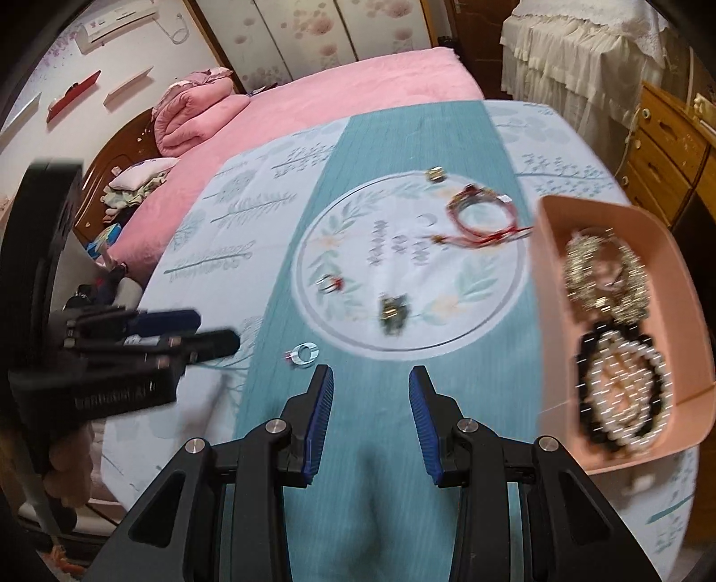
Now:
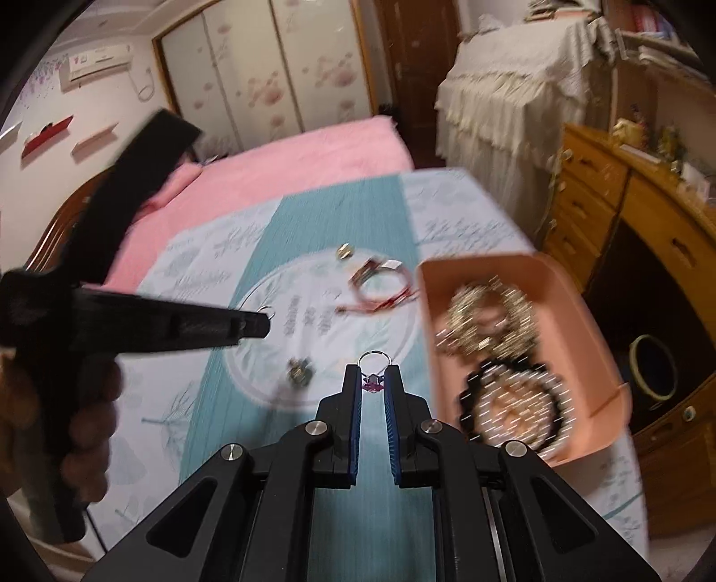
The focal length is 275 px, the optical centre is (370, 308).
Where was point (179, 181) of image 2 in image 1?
[225, 111]
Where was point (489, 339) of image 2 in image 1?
[606, 298]
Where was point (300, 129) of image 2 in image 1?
[355, 57]
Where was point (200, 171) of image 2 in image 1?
[247, 102]
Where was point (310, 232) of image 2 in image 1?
[390, 151]
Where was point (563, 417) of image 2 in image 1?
[662, 400]
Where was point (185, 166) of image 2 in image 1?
[230, 98]
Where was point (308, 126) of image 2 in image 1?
[362, 55]
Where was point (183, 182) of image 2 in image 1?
[230, 113]
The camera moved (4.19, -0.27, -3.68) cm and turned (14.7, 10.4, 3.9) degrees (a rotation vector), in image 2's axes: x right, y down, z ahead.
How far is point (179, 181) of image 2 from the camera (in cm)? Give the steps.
In image 1: (225, 111)
Lens distortion: too large to triangulate
Estimated depth ~ 145.1 cm
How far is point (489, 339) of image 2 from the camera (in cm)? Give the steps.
In image 1: (606, 298)
Lens distortion: too large to triangulate
Estimated depth ~ 19.5 cm
